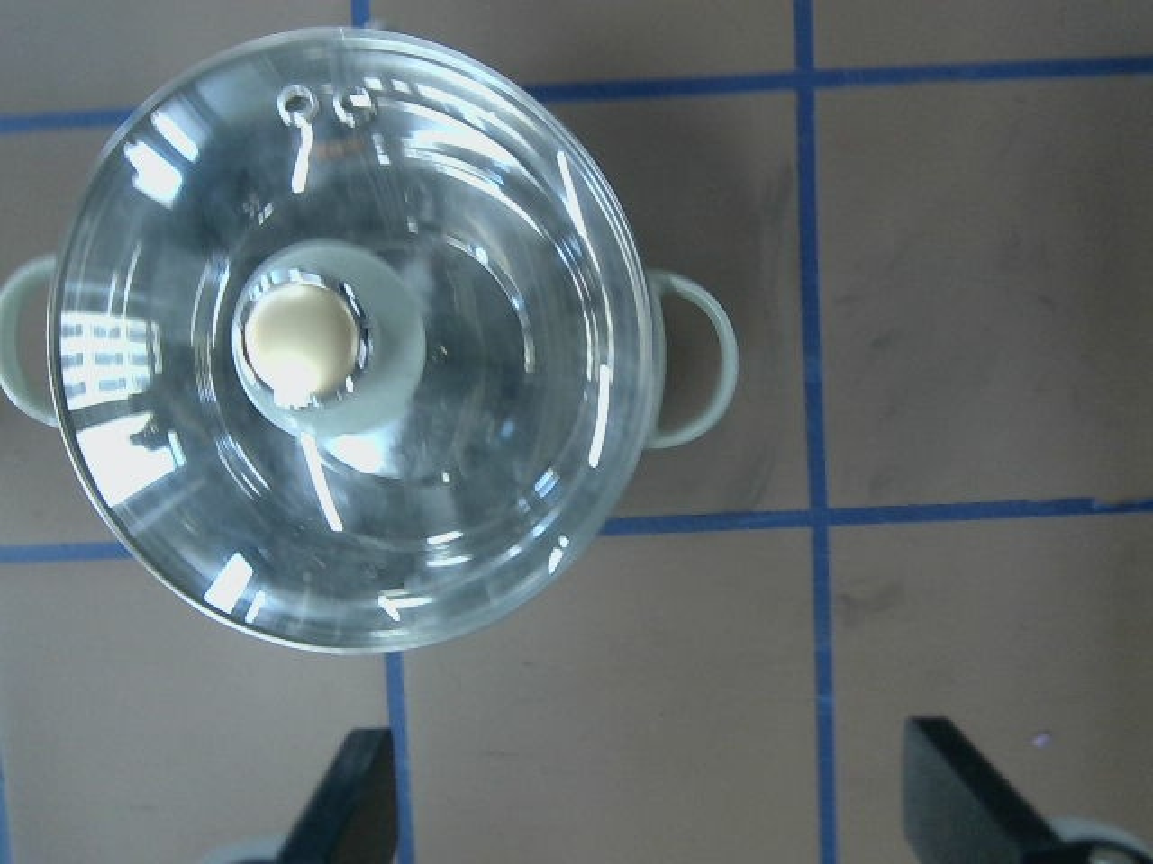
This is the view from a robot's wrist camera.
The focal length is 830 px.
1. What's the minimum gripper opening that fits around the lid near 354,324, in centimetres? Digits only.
25.8
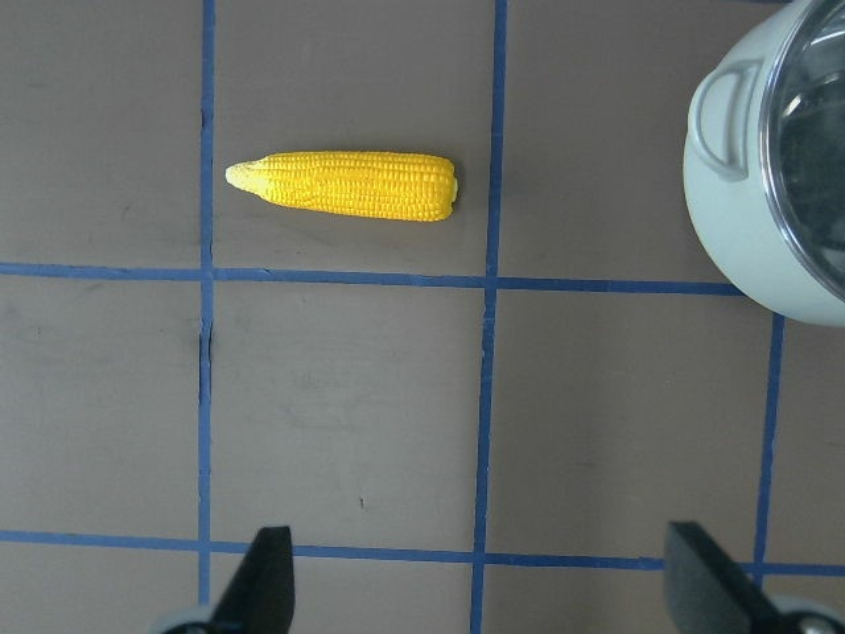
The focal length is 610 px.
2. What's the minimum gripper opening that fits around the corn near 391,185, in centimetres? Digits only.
4.7
